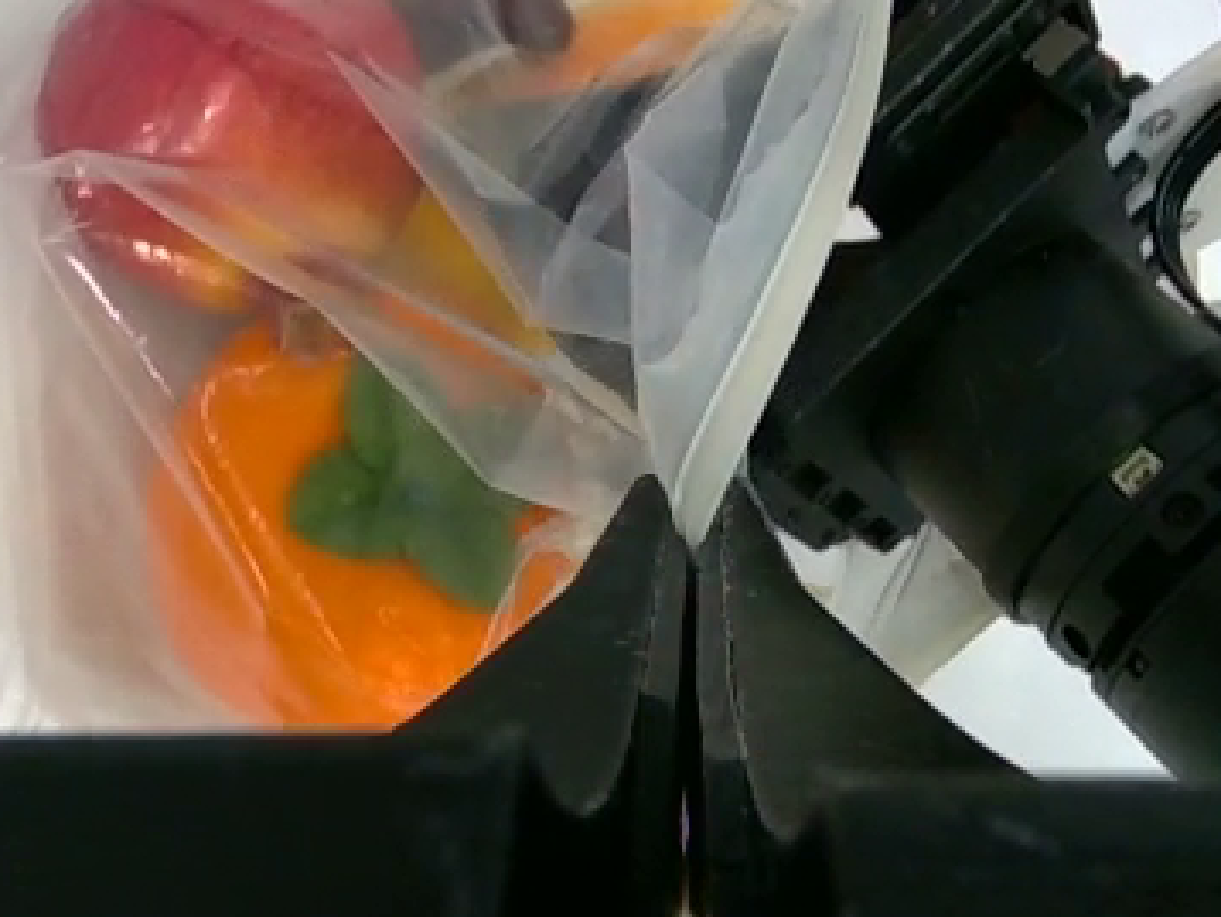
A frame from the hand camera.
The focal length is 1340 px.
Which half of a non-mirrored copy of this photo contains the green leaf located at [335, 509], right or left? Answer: Left
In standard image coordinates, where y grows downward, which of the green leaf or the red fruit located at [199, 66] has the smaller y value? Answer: The red fruit
